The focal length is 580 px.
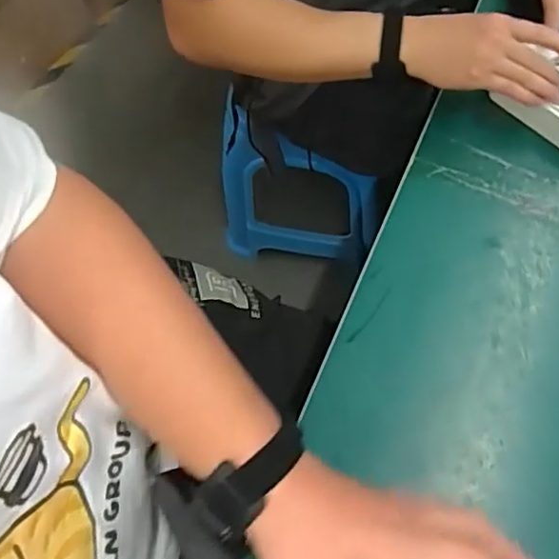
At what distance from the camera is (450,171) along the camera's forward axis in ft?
1.834

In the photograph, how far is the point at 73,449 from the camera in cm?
37.8

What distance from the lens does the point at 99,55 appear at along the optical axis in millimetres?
1555

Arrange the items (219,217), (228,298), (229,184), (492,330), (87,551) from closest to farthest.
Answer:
1. (87,551)
2. (492,330)
3. (228,298)
4. (229,184)
5. (219,217)

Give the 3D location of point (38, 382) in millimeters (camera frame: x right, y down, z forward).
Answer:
(-113, 45, 323)

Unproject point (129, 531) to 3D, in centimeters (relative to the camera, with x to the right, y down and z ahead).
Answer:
(-9.0, 15.5, 43.9)

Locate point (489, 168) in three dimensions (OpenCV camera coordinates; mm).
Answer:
(214, -113, 554)

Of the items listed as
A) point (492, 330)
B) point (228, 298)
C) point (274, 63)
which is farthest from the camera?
point (228, 298)

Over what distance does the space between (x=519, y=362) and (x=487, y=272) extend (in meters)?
0.081

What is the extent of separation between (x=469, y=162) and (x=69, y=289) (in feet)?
1.250

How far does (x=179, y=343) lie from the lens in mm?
393

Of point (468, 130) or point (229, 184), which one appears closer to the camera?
point (468, 130)

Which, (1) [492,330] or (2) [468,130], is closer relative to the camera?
(1) [492,330]

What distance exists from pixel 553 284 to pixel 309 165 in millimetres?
533

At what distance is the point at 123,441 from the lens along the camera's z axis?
43.4cm

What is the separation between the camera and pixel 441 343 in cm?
50.9

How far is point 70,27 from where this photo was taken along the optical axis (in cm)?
148.6

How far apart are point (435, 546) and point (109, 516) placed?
0.204 m

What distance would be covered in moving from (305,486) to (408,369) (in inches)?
6.47

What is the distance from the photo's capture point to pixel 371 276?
1.763 feet

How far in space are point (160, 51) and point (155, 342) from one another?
136.7cm

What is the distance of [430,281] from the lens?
52.7 cm
